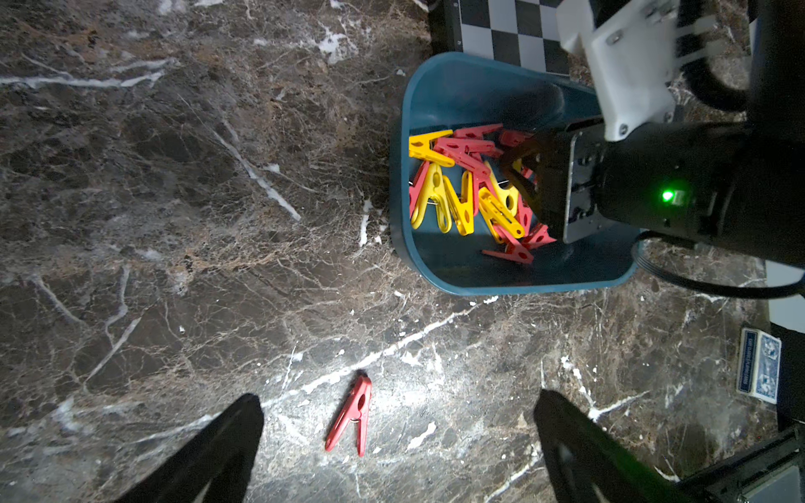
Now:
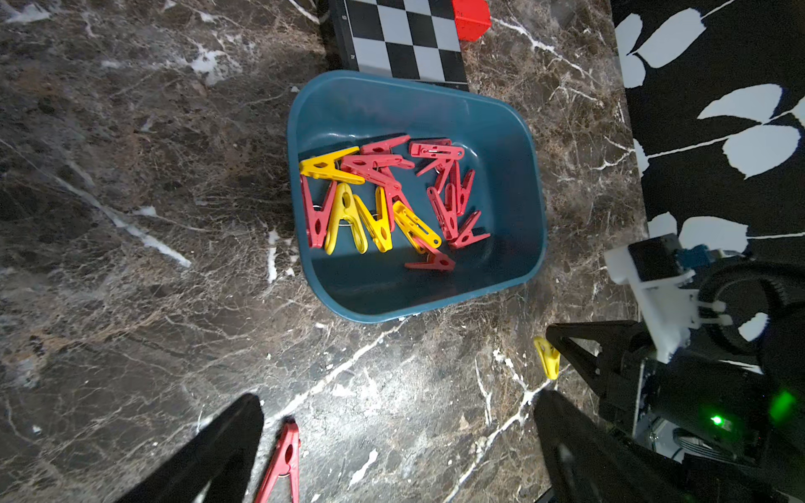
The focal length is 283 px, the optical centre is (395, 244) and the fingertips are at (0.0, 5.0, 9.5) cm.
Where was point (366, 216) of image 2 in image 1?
[452, 198]
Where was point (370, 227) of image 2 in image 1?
[454, 209]
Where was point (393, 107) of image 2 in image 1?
[491, 94]
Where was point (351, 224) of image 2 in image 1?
[437, 203]
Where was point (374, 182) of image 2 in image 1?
[463, 166]
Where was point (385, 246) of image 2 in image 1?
[466, 229]
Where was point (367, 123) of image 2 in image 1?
[462, 108]
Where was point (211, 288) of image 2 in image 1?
[314, 242]
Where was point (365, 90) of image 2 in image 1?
[471, 74]
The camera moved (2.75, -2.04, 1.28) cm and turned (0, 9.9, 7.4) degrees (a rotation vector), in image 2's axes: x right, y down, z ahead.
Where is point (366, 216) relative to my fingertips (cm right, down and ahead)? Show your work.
Same point in image 1: (452, 198)
Lens distortion: small
Corrected for the turn = (452, 198) rotated by (0, -9.9, -7.4) degrees = (396, 195)
Shift in x = 396 - 366 = 30 px
Pixels from centre = 396 - 395 = 1 px
Depth = (focal length * move right - pixels from centre * move ahead) / shift = (283 * 2.75 - 1 * 1.28) / 30 = (778.25 - 1.28) / 30 = 776.97 / 30 = 25.9 cm
Right of the camera ~ -2.6 cm
Down from the camera ~ -2.4 cm
From the fingertips = (right, down, depth) - fingertips = (-2.6, -2.4, 25.9) - (0.0, 5.0, 9.5) = (-2.6, -7.4, 16.4) cm
Between the fingers? no
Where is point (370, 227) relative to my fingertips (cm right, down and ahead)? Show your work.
Same point in image 1: (454, 209)
Lens distortion: small
Corrected for the turn = (454, 209) rotated by (0, -9.9, -7.4) degrees = (400, 206)
Shift in x = 400 - 370 = 30 px
Pixels from centre = 400 - 395 = 5 px
Depth = (focal length * move right - pixels from centre * move ahead) / shift = (283 * 2.75 - 5 * 1.28) / 30 = (778.25 - 6.4) / 30 = 771.85 / 30 = 25.7 cm
Right of the camera = (x - centre x) * depth / focal length = (370 - 395) * 25.7 / 283 = -2.3 cm
Down from the camera = (y - centre y) * depth / focal length = (227 - 244) * 25.7 / 283 = -1.5 cm
From the fingertips = (right, down, depth) - fingertips = (-2.3, -1.5, 25.7) - (0.0, 5.0, 9.5) = (-2.3, -6.5, 16.2) cm
Between the fingers? no
